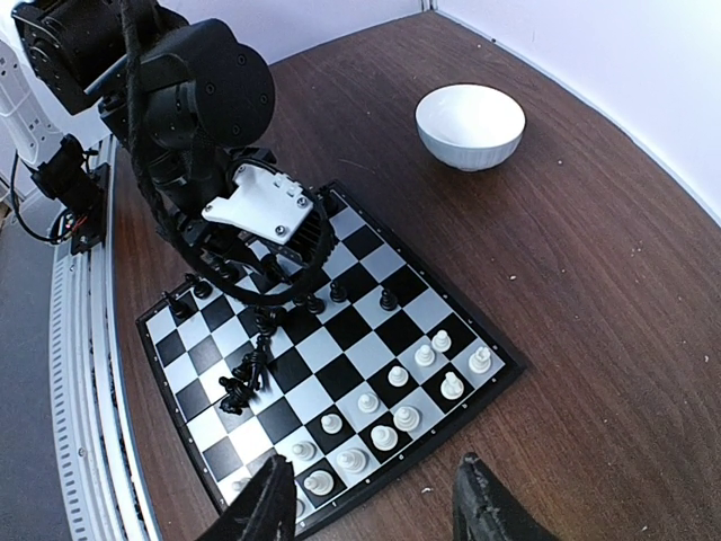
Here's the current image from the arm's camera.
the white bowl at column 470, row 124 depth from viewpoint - 43.2 cm
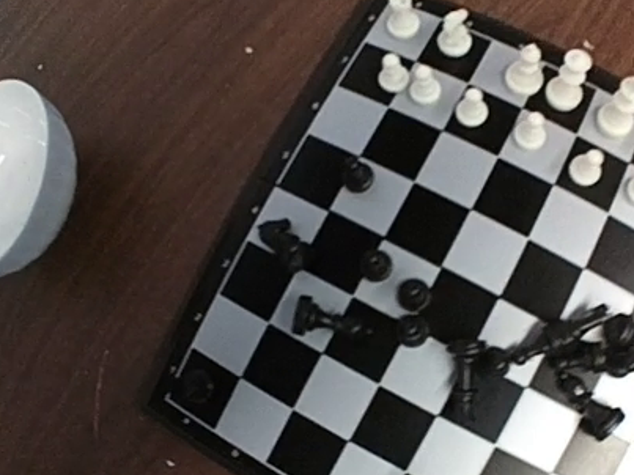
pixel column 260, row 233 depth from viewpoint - 27.0 cm
